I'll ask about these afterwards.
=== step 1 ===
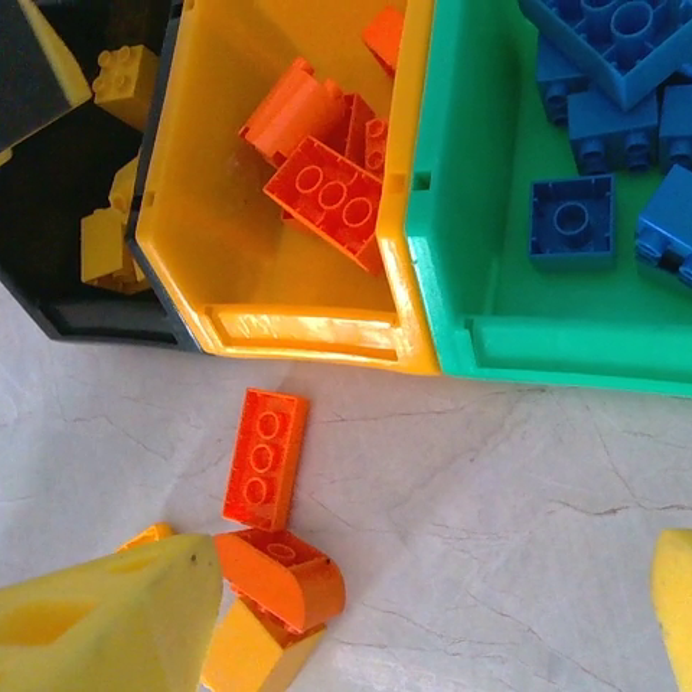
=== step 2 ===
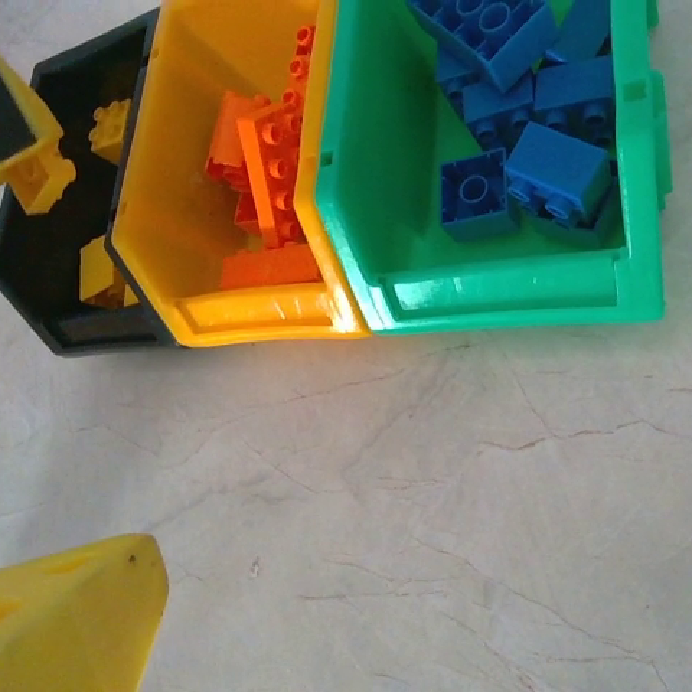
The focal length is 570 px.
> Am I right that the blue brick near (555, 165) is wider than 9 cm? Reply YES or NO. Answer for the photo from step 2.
NO
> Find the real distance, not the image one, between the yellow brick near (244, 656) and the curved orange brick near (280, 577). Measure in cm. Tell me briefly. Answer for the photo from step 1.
Somewhere around 3.7 cm.
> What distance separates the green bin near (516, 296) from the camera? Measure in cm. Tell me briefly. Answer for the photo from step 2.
21.6 cm.
